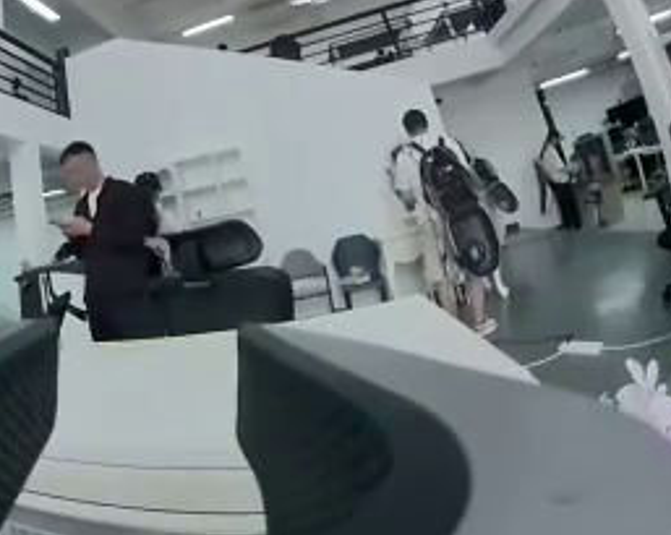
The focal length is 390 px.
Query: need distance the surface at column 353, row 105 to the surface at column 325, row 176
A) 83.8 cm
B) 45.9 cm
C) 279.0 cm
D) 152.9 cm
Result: A) 83.8 cm
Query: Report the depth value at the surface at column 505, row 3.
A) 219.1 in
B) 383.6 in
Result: A) 219.1 in
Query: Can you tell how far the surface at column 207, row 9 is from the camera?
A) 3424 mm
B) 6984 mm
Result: B) 6984 mm
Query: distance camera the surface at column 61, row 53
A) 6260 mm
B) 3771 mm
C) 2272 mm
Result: B) 3771 mm
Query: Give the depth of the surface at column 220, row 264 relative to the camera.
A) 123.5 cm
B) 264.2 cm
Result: A) 123.5 cm
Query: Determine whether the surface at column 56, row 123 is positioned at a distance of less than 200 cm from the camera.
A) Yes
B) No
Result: B) No
